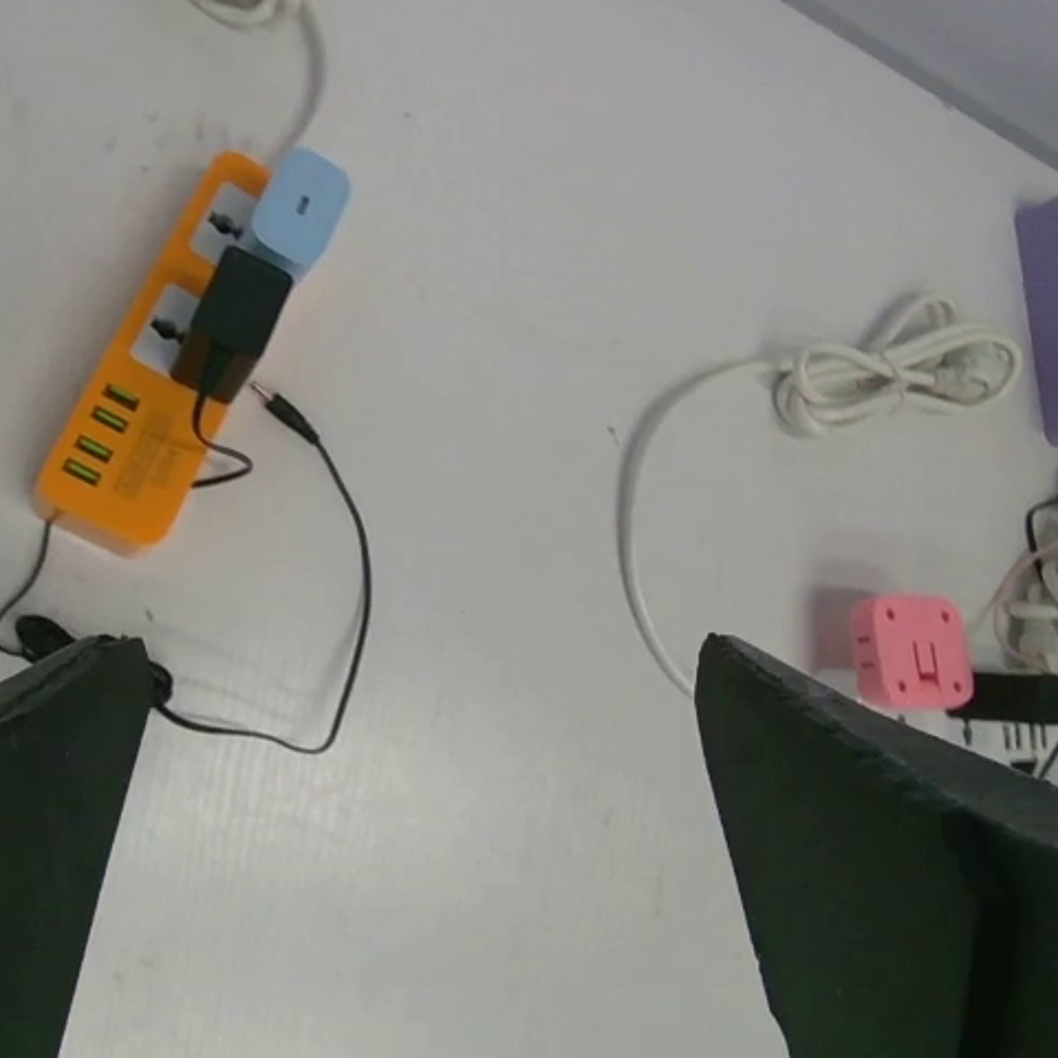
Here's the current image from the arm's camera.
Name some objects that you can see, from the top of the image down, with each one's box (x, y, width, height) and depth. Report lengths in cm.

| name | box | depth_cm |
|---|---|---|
| light blue plug | [245, 148, 105, 134] | 33.1 |
| orange power strip | [35, 152, 234, 399] | 34.4 |
| black power adapter | [172, 247, 121, 156] | 31.4 |
| white cable | [774, 295, 251, 141] | 54.6 |
| white cable | [617, 359, 152, 340] | 47.8 |
| pink power adapter | [851, 595, 123, 117] | 47.1 |

